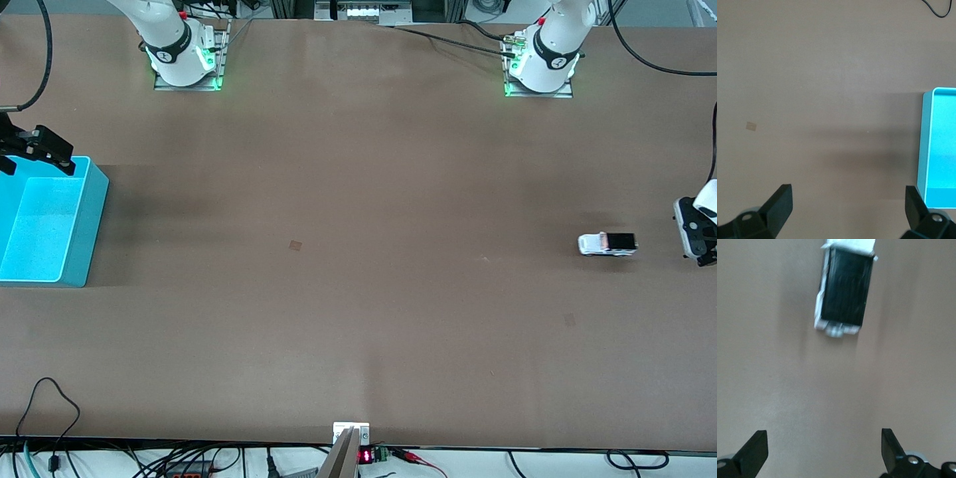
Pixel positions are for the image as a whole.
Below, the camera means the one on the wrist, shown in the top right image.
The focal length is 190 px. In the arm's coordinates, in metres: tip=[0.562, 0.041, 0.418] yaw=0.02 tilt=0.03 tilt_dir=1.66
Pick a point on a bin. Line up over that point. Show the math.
Bin: pixel (927, 144)
Where the gripper would land: (859, 127)
Offset right in the image ≈ 0.179 m
Offset up in the image ≈ -0.036 m
Image right, in the arm's axes = (cos(yaw), sin(yaw)) = (cos(0.02), sin(0.02)) = (1.000, 0.020)
Image up, in the arm's axes = (-sin(yaw), cos(yaw)) = (-0.020, 1.000)
Move = offset right × image right + offset up × image up = 0.179 × (1.000, 0.020) + (-0.036) × (-0.020, 1.000) = (0.180, -0.032) m
New position = tip + move = (0.562, 0.041) + (0.180, -0.032) = (0.742, 0.009) m
Length of the move = √(0.180² + (-0.032)²) = 0.183 m
Lined up before the move (within 0.02 m)? 0.183 ≥ 0.02, so no
